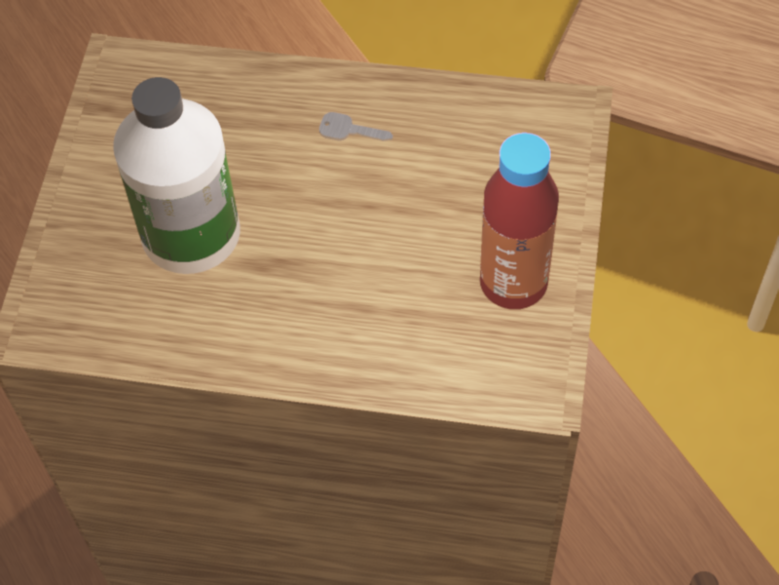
Distance of the bottle at <518, 224> from the lens, in inches? A rough figure will do.
36
please estimate depth for the key at <347, 128>
Report lengths in inches. A rough figure will do.
43
Find the depth of the point at <127, 581>. Report lengths in inches. A rough figure will do.
53
Distance from the bottle at <518, 224> to the point at <127, 581>, in inches? A rough figure will do.
24
What's the distance to the point at <703, 367> from the camera position, in inches? A rough figure will do.
97
In the actual world, the point at <289, 232> is how far from the key at <347, 128>, in inches? A rough figure will do.
4
